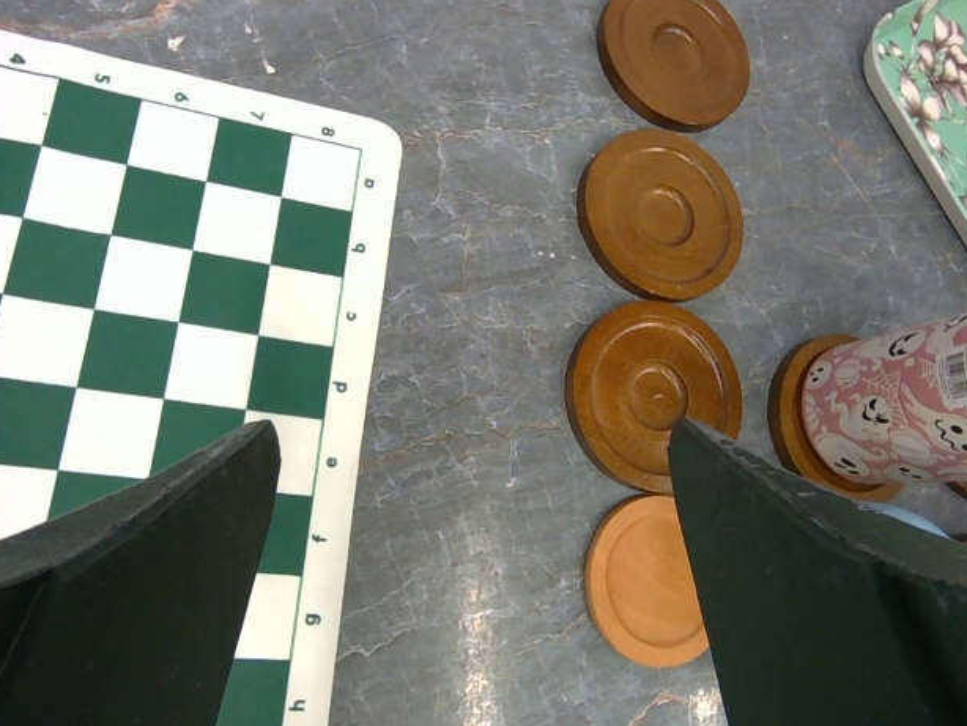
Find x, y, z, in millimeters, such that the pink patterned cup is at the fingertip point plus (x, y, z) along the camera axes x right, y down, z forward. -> [225, 2, 162]
